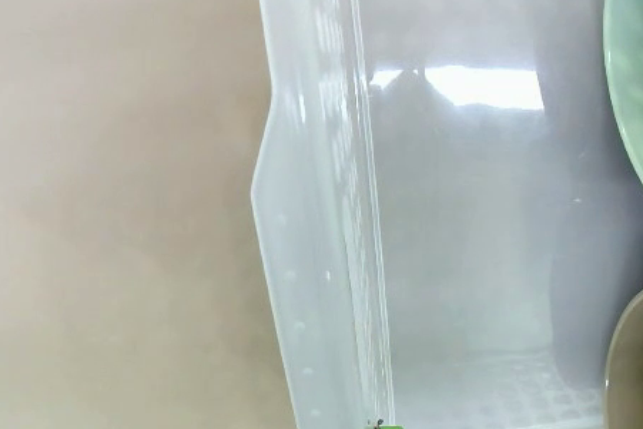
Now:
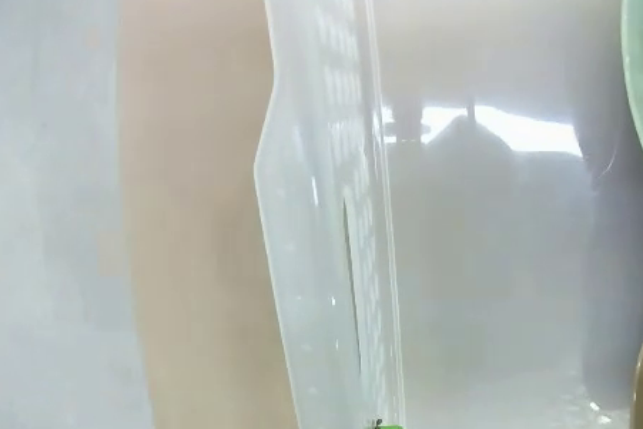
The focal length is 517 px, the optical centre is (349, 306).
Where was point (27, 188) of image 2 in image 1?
out of view
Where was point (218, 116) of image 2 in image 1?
out of view
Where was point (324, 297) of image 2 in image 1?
moved
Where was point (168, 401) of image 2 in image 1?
out of view
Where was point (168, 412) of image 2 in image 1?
out of view
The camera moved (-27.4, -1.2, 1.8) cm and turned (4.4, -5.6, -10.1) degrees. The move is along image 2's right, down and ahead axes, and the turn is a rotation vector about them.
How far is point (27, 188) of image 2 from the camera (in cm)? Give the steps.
Match in image 1: out of view, so can't triangulate
Depth by eye ≈ 116.8 cm
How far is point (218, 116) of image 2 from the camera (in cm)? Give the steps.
Match in image 1: out of view, so can't triangulate
Depth by eye ≈ 18.1 cm
